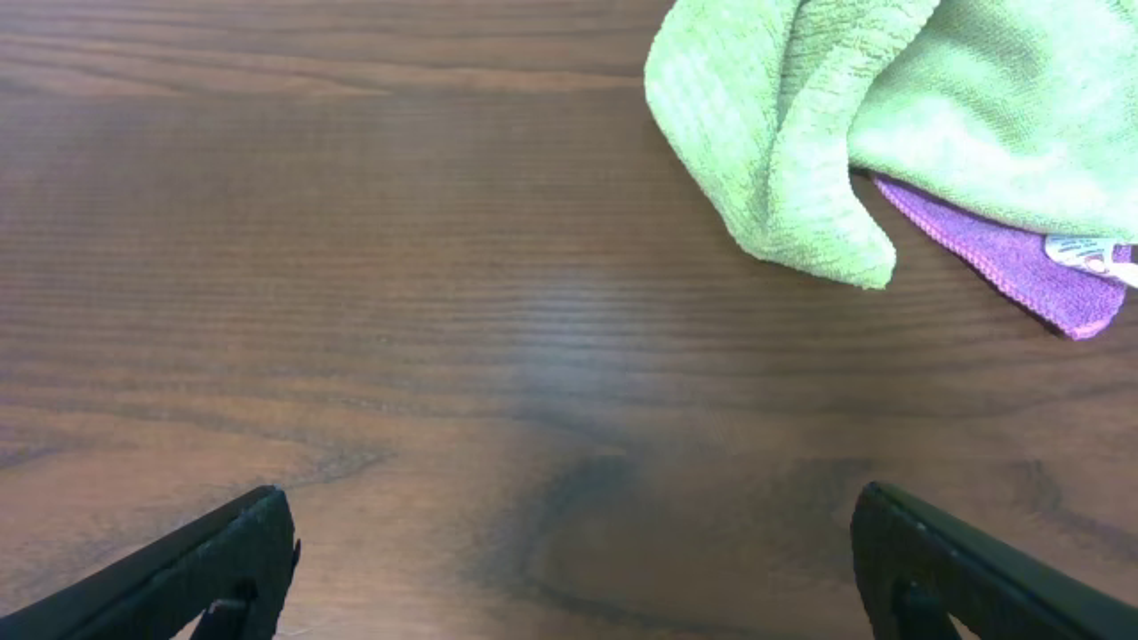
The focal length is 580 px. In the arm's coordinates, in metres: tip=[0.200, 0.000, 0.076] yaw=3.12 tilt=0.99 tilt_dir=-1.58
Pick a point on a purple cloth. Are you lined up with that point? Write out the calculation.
Purple cloth: pixel (1069, 296)
Going straight down, the gripper lands at: (568, 593)
Gap right in the picture ~ 0.184 m
Gap up in the picture ~ 0.100 m
Picture right, in the arm's axes = (cos(yaw), sin(yaw)) = (cos(3.12), sin(3.12)) = (-1.000, 0.022)
Picture up, in the arm's axes = (-sin(yaw), cos(yaw)) = (-0.022, -1.000)
Move = gap right * picture right + gap up * picture up = 0.184 * (-1.000, 0.022) + 0.100 * (-0.022, -1.000) = (-0.186, -0.096) m
Goal = tip + move = (0.200, 0.000) + (-0.186, -0.096) = (0.014, -0.096) m
Length of the move = sqrt((-0.186)**2 + (-0.096)**2) = 0.209 m
Lined up (within 0.02 m)? 0.209 >= 0.02, so no
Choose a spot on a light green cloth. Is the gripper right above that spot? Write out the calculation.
Light green cloth: pixel (973, 100)
Going straight down, the gripper lands at: (568, 593)
Gap right in the picture ~ 0.158 m
Gap up in the picture ~ 0.171 m
Picture right, in the arm's axes = (cos(yaw), sin(yaw)) = (cos(3.12), sin(3.12)) = (-1.000, 0.022)
Picture up, in the arm's axes = (-sin(yaw), cos(yaw)) = (-0.022, -1.000)
Move = gap right * picture right + gap up * picture up = 0.158 * (-1.000, 0.022) + 0.171 * (-0.022, -1.000) = (-0.162, -0.168) m
Goal = tip + move = (0.200, 0.000) + (-0.162, -0.168) = (0.038, -0.168) m
Length of the move = sqrt((-0.162)**2 + (-0.168)**2) = 0.233 m
Lined up (within 0.02 m)? 0.233 >= 0.02, so no
